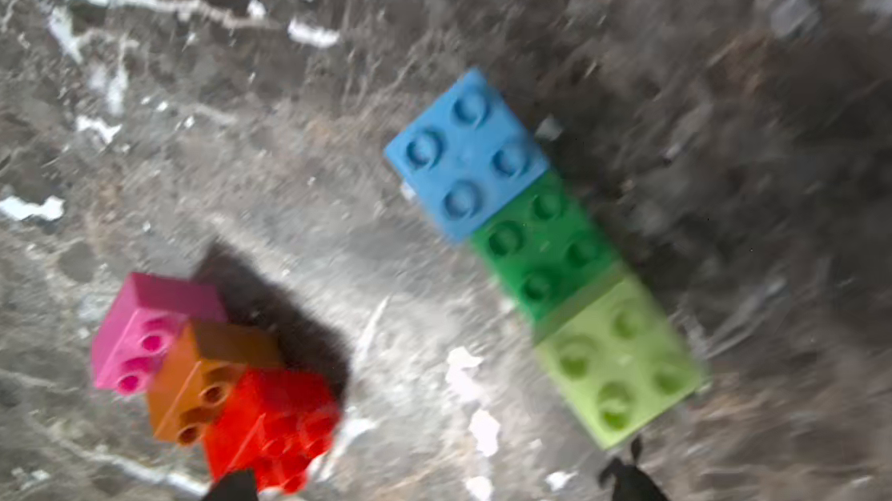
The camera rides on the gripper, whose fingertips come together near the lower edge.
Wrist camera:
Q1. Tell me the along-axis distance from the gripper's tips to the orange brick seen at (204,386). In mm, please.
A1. about 60 millimeters

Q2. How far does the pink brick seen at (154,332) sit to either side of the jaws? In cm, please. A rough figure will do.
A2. 9 centimeters to the left

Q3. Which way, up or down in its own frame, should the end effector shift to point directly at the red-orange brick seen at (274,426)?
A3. down

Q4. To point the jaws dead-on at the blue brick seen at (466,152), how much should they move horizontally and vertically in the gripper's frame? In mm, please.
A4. 10 millimeters to the right; 31 millimeters up

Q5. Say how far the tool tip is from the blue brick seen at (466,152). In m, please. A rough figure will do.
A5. about 0.08 meters

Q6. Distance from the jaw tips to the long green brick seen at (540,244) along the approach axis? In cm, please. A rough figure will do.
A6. about 7 centimeters

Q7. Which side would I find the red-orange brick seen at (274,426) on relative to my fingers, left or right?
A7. left

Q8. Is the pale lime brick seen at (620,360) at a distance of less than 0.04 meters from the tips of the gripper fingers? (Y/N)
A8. N

